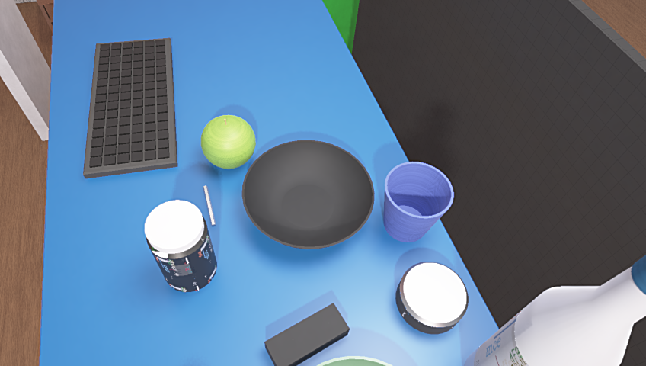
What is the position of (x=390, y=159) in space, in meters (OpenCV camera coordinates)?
(0.107, -0.037, 0.718)

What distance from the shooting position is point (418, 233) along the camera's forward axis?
60.2 cm

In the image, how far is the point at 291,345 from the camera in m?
0.514

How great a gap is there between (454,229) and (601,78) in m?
0.560

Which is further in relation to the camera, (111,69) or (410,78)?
(410,78)

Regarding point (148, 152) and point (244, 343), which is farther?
point (148, 152)

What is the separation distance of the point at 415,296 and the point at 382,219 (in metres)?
0.135

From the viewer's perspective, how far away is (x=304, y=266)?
0.599m

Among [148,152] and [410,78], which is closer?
[148,152]

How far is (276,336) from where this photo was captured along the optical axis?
1.703ft

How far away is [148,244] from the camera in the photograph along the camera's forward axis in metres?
0.494

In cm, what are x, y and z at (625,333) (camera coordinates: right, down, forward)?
(22.3, 11.1, 33.3)

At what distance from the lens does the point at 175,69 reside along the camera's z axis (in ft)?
2.650

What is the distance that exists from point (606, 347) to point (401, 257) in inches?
11.72

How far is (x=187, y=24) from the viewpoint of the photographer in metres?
0.886

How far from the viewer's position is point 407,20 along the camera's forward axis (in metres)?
1.126

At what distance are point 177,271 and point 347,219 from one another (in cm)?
23.8

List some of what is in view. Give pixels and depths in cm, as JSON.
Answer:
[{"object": "bowl", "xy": [308, 194], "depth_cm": 66.2}, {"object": "jar", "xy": [181, 245], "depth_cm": 47.7}, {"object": "keyboard", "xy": [131, 109], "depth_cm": 72.5}]
